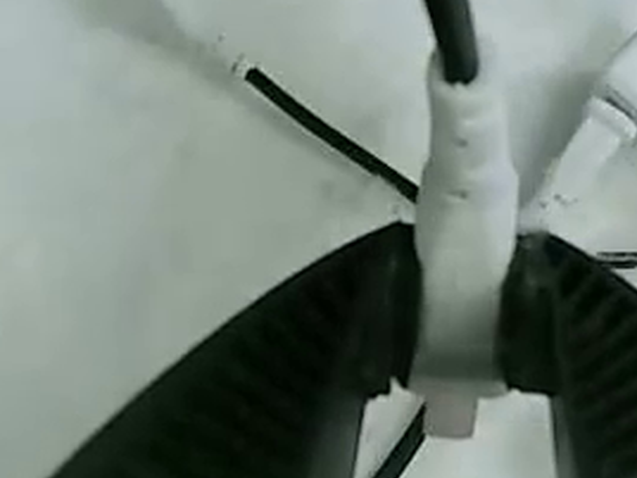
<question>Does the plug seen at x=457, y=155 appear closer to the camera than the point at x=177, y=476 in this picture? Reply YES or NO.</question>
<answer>NO.</answer>
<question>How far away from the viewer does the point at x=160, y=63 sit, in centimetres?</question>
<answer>Approx. 27.9 centimetres.</answer>
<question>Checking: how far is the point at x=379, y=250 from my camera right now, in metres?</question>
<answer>Approx. 0.126 metres.</answer>
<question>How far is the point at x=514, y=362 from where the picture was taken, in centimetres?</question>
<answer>Approx. 12.8 centimetres.</answer>
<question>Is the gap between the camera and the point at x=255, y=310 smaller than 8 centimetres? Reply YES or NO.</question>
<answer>NO.</answer>
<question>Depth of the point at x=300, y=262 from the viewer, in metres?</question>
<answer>Approx. 0.256 metres.</answer>
